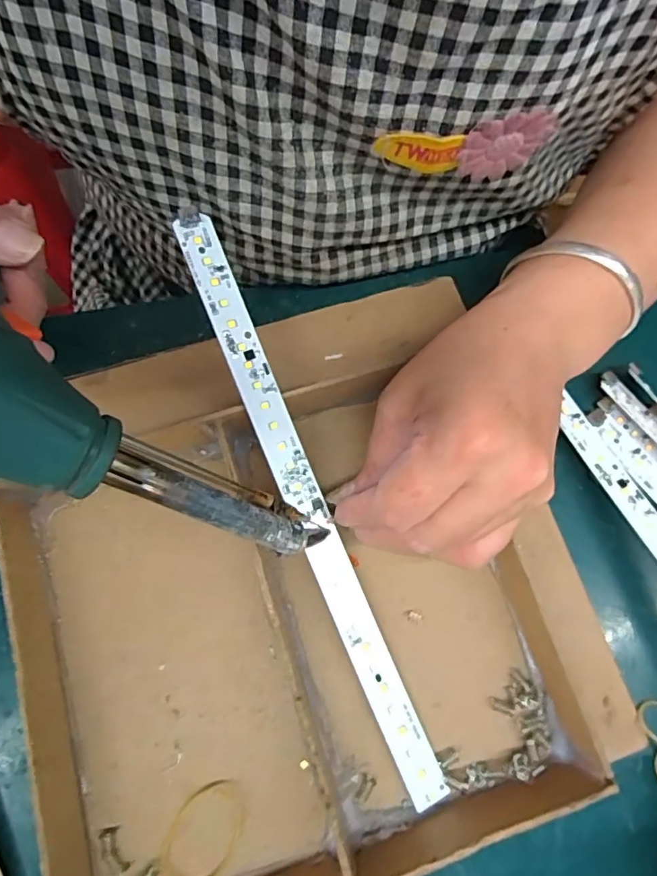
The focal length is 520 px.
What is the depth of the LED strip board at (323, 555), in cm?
23.8
